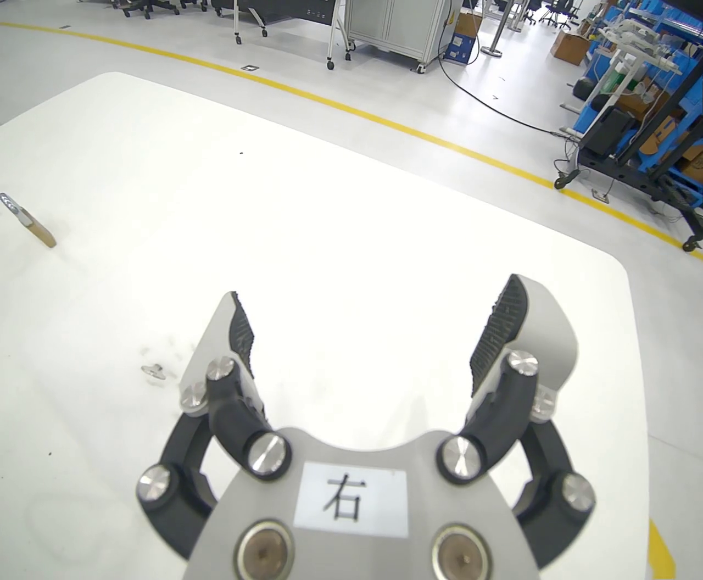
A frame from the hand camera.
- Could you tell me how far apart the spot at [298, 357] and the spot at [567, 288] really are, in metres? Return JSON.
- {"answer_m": 0.325}
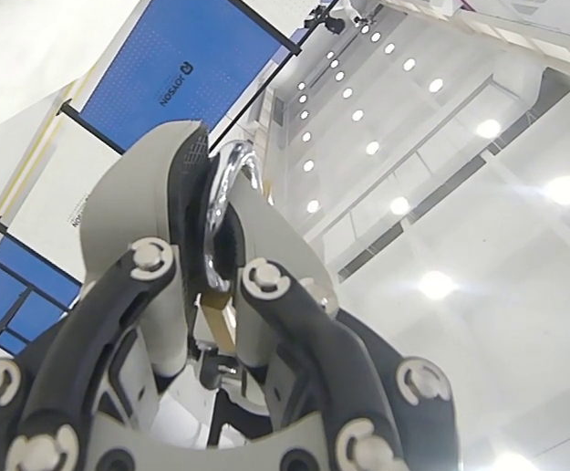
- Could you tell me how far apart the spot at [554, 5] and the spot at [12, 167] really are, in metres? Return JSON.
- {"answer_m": 10.690}
